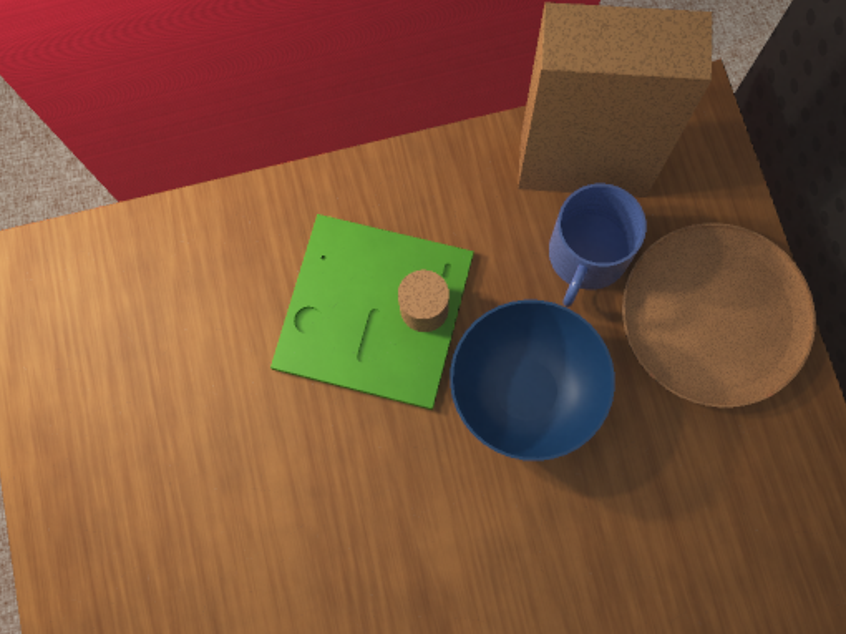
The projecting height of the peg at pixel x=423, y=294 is 5 centimetres.
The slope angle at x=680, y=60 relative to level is 0°.
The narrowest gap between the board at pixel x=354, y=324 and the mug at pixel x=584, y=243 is 8 centimetres.
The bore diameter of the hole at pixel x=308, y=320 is 3 centimetres.
